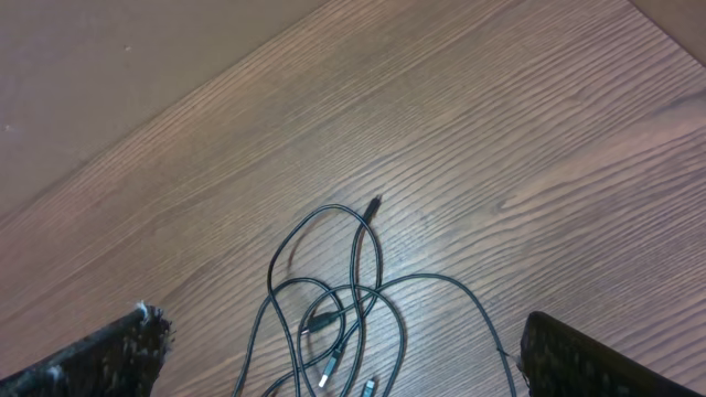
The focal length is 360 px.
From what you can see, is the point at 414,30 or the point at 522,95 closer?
the point at 522,95

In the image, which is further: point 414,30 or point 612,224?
point 414,30

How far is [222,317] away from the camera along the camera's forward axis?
438 millimetres

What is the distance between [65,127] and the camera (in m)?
0.496

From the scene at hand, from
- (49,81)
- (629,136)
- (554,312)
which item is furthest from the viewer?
(49,81)

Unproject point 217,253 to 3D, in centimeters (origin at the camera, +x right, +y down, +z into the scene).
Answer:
(-17.1, 7.3, 46.2)

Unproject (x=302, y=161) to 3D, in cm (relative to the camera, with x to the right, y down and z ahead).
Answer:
(-6.1, -4.5, 46.5)

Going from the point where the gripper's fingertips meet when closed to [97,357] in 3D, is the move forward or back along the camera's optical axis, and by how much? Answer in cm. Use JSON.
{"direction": "back", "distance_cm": 2.7}

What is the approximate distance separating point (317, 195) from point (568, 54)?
1.116ft

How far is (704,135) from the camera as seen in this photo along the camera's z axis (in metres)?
0.359

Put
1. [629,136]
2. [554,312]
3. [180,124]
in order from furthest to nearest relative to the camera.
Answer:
1. [180,124]
2. [629,136]
3. [554,312]

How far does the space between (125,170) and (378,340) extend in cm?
44.5

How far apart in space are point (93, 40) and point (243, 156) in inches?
8.48

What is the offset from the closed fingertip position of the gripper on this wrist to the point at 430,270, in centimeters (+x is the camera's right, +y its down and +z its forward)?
(8.9, 4.6, 29.7)

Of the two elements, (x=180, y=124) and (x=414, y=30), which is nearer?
(x=414, y=30)

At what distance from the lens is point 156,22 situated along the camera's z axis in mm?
434

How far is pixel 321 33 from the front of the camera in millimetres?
509

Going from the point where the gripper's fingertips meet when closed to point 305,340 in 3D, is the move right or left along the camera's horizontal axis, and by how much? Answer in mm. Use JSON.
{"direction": "left", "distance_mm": 51}

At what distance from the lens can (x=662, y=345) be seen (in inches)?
12.80

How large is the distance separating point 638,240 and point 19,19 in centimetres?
66.8

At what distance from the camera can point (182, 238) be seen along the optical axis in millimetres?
481

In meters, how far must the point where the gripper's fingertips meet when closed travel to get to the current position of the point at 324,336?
0.332

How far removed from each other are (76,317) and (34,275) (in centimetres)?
11.1

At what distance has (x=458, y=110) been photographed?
0.430m

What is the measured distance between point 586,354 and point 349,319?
0.349 metres

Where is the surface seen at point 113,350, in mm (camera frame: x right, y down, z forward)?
(-48, 31, 72)

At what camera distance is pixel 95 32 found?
16.23 inches
